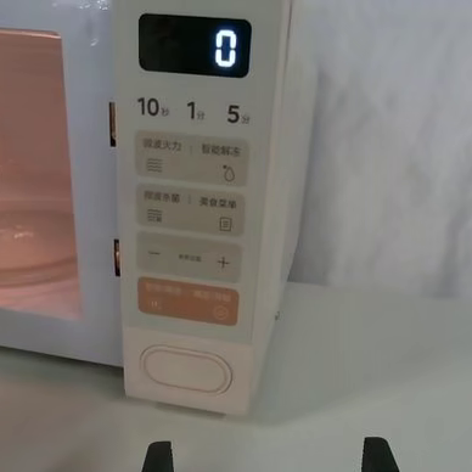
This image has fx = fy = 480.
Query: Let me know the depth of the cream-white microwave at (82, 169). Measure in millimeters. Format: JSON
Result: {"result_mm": 252}
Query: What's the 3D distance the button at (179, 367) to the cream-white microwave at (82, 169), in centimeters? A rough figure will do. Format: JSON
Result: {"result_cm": 13}
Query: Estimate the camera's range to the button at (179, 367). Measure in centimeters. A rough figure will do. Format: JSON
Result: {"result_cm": 29}
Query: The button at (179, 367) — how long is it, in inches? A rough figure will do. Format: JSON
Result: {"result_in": 2}
